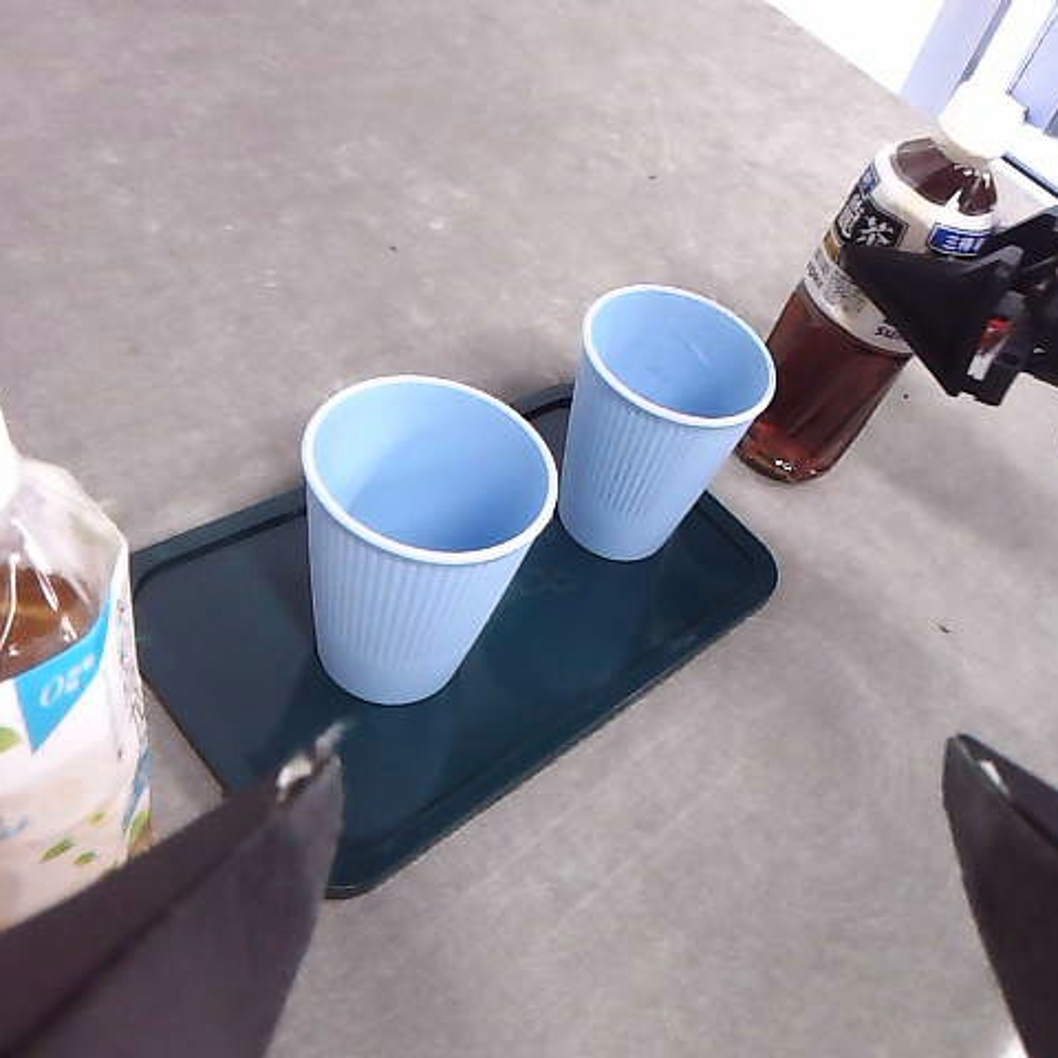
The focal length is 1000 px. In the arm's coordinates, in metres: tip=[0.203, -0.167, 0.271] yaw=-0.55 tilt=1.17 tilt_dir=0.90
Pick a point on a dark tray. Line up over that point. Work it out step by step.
Dark tray: at (587, 629)
Spot straight below the gripper: below the image
Gap right in the image ≈ 0.034 m
Gap up in the image ≈ 0.219 m
Image right, in the arm's axes = (cos(yaw), sin(yaw)) = (cos(-0.55), sin(-0.55)) = (0.853, -0.523)
Image up, in the arm's axes = (-sin(yaw), cos(yaw)) = (0.523, 0.853)
Move = gap right × image right + gap up × image up = 0.034 × (0.853, -0.523) + 0.219 × (0.523, 0.853) = (0.144, 0.169) m
Goal = tip + move = (0.203, -0.167) + (0.144, 0.169) = (0.347, 0.002) m
Length of the move = √(0.144² + 0.169²) = 0.222 m
Lined up before the move (within 0.02 m)? 0.222 ≥ 0.02, so no
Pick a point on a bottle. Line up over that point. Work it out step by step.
Bottle: at (924, 197)
Spot straight below the gripper: below the image
Gap right in the image ≈ 0.135 m
Gap up in the image ≈ 0.325 m
Image right, in the arm's axes = (cos(yaw), sin(yaw)) = (cos(-0.55), sin(-0.55)) = (0.853, -0.523)
Image up, in the arm's axes = (-sin(yaw), cos(yaw)) = (0.523, 0.853)
Move = gap right × image right + gap up × image up = 0.135 × (0.853, -0.523) + 0.325 × (0.523, 0.853) = (0.285, 0.207) m
Goal = tip + move = (0.203, -0.167) + (0.285, 0.207) = (0.488, 0.040) m
Length of the move = √(0.285² + 0.207²) = 0.352 m
Lined up before the move (within 0.02 m)? 0.352 ≥ 0.02, so no
